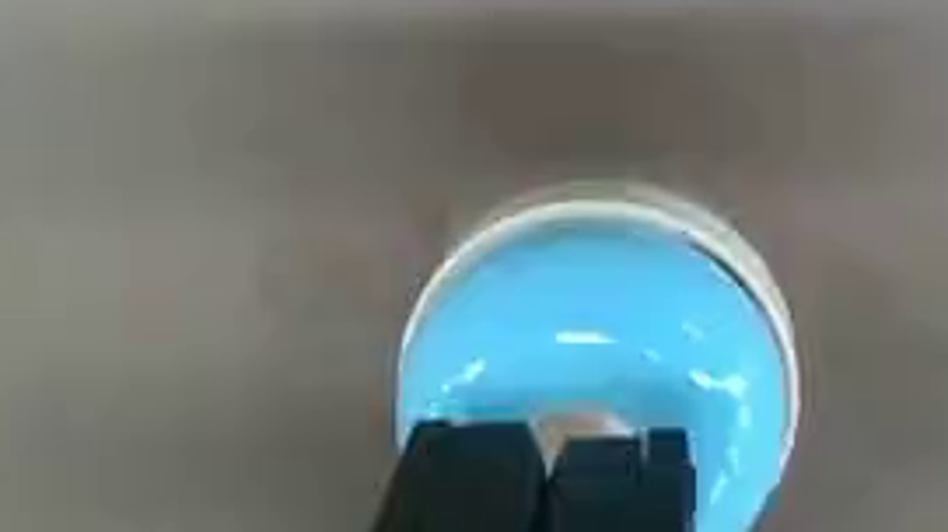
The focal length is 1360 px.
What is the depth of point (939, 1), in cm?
20.6
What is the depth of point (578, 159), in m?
0.212
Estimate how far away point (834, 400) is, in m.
0.217
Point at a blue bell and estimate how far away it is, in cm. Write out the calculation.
Position in the image: (596, 344)
Endpoints: (431, 278), (794, 424)
Size in pixels = √((794 - 431)² + (424 - 278)²) = 391 px
Physical size ≈ 5.9 cm
Depth = focal length × physical size / size in pixels = 1360 × 5.9 / 391 = 20.5 cm
